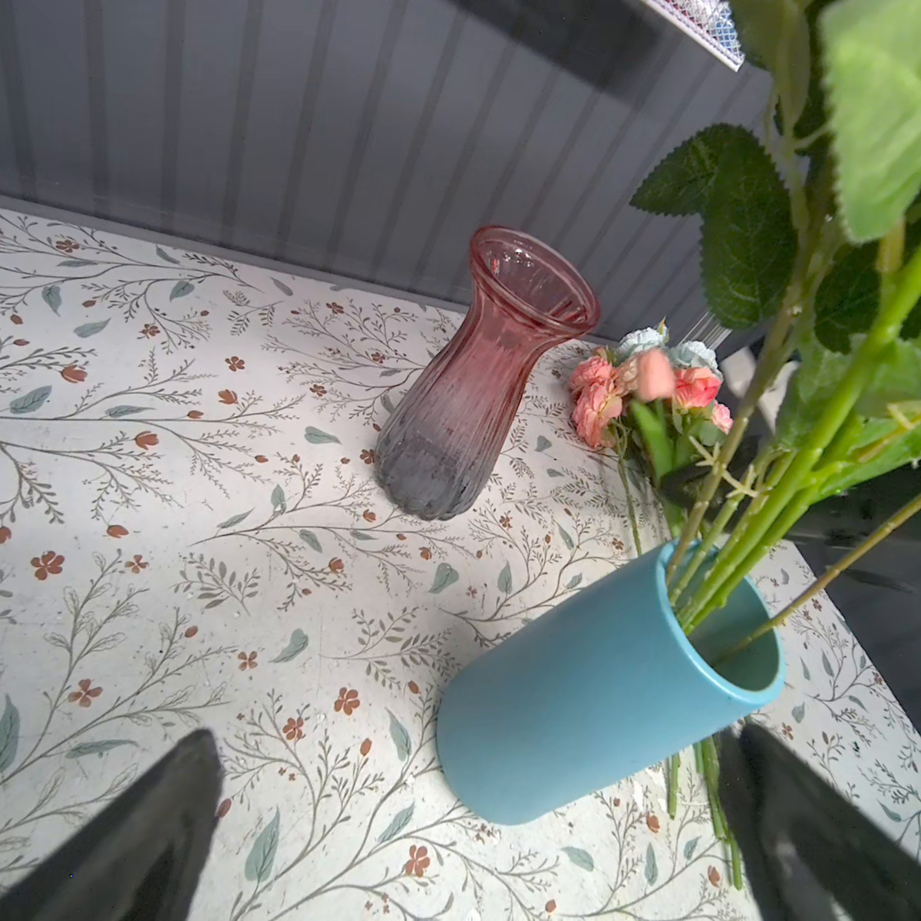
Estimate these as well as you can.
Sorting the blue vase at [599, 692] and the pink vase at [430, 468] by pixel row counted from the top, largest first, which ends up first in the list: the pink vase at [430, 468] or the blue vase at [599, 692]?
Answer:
the blue vase
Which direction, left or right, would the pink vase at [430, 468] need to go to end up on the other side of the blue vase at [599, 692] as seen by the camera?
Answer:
right
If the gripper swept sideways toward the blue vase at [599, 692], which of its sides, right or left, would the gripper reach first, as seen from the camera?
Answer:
left
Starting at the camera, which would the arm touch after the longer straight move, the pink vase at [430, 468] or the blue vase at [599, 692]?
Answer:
the pink vase
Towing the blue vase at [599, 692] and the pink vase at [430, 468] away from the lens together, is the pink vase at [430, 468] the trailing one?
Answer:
no
